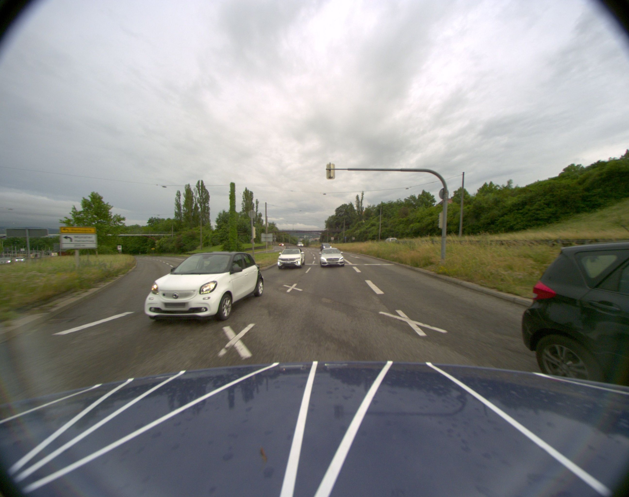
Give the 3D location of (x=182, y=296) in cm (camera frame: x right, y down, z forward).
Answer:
(-268, 91, 445)

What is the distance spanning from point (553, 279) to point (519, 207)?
35.7m

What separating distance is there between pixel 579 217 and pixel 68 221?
65834mm

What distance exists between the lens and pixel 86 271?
34.1ft

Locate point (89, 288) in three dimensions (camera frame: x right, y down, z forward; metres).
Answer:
(-9.26, 1.54, 9.03)

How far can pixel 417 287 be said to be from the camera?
28.7 feet

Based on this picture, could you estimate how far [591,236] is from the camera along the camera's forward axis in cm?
1664

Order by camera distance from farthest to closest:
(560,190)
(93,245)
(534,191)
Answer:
(534,191)
(560,190)
(93,245)

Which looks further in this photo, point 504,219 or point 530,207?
point 504,219

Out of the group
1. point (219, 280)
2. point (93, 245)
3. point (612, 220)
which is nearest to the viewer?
point (219, 280)

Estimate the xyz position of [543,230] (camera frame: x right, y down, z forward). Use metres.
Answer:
(25.67, -2.28, 24.90)

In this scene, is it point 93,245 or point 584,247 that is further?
point 93,245

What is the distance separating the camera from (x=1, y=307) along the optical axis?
5.11 m

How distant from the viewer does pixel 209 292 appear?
4582 millimetres

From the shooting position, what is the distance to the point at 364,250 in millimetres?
31584

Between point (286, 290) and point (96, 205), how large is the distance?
40557 millimetres

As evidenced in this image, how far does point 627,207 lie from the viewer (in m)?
20.5

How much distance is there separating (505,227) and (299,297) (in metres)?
34.2

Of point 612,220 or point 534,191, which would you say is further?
point 534,191

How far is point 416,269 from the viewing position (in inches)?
520

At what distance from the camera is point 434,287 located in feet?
28.4

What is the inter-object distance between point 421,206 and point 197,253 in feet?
212

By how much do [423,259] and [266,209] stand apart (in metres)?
50.3
